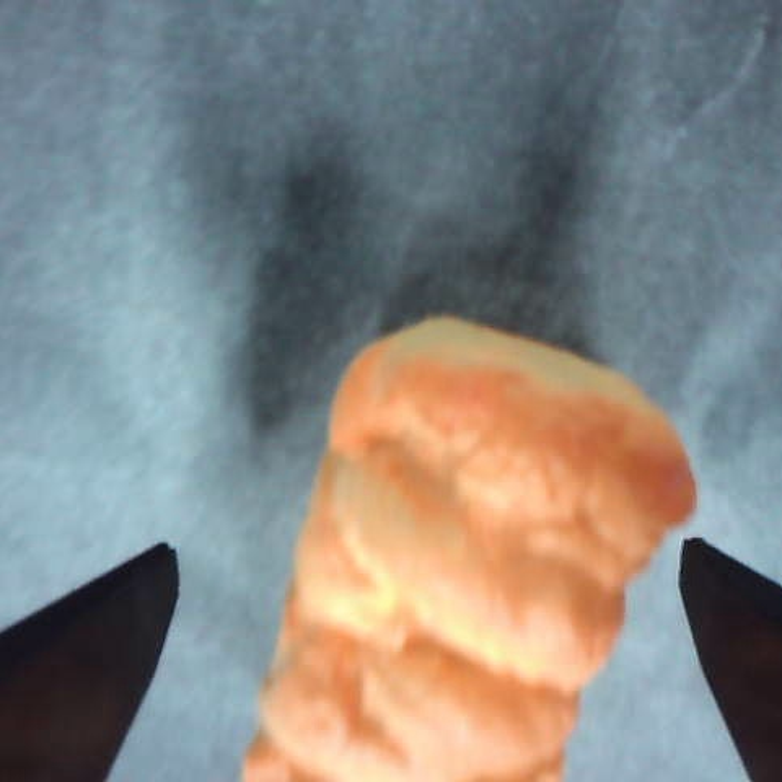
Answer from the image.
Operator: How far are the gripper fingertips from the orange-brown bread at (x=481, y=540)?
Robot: Distance is 2.1cm.
